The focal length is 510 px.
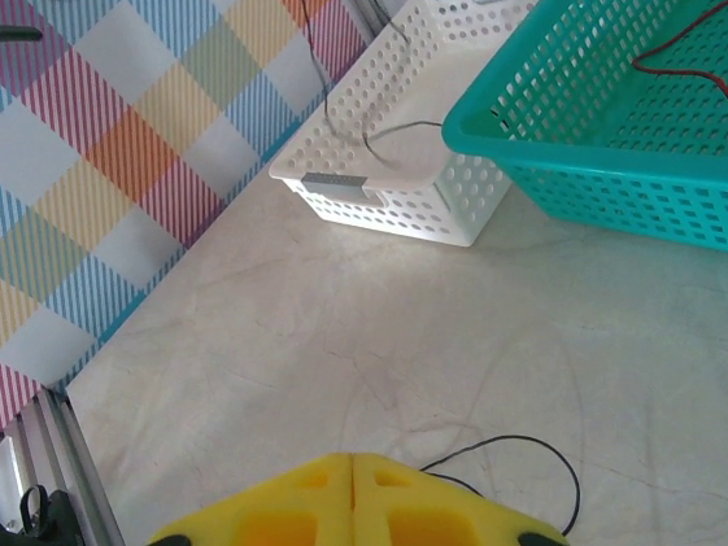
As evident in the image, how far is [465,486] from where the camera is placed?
0.30m

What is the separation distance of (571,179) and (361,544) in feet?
0.92

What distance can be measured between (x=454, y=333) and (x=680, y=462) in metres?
0.16

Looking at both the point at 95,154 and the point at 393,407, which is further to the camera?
the point at 95,154

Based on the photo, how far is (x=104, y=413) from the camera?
1.767 ft

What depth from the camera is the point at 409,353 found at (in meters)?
0.38

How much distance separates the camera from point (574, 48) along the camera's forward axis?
0.39 meters

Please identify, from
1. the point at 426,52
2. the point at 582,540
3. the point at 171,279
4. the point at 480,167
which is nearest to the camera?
the point at 582,540

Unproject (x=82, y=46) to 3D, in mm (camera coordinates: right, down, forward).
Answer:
(-329, -265, 585)

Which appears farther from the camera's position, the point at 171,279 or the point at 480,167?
the point at 171,279

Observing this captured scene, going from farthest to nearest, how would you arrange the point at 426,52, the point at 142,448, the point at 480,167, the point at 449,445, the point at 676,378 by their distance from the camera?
the point at 426,52 → the point at 142,448 → the point at 480,167 → the point at 449,445 → the point at 676,378

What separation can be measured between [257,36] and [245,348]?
18.47 inches

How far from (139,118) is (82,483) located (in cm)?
43.7

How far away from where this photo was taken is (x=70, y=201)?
61.8cm

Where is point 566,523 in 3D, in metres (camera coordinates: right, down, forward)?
(0.103, 0.128, 0.259)

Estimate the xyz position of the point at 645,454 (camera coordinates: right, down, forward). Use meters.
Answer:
(0.143, 0.093, 0.260)

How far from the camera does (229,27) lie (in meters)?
0.69

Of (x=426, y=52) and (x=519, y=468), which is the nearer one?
(x=519, y=468)

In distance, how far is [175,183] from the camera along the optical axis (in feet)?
2.28

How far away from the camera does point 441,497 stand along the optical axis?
0.237 feet

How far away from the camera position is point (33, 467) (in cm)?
54.7

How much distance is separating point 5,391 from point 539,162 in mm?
685

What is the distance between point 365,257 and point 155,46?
412mm
